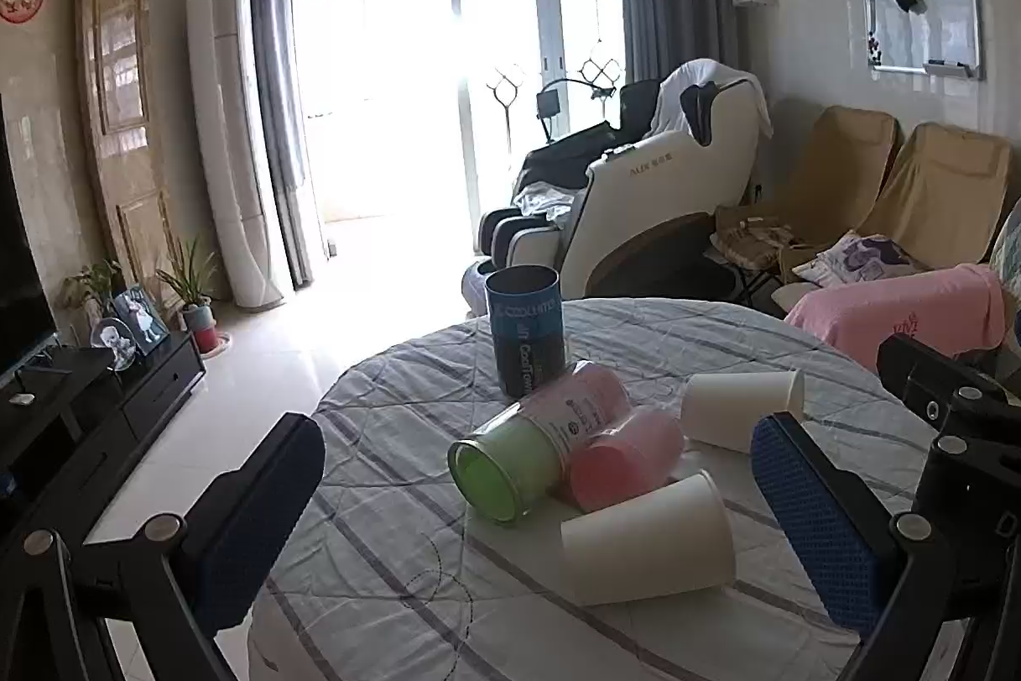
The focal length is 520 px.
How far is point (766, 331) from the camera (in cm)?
53.3
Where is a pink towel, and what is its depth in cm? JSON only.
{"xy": [953, 311], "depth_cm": 86.5}
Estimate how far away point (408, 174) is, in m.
3.21
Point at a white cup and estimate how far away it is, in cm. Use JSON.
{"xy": [659, 542], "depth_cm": 23.4}
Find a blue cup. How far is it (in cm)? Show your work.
Pixel: (524, 295)
Endpoints: (493, 336), (562, 327)
Apparent size = √((562 - 493)² + (336 - 327)²) = 70 px
Real size ≈ 6.1 cm
Distance from the camera = focal length × real size / apparent size = 520 × 6.1 / 70 = 45.3 cm
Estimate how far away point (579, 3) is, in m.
2.77
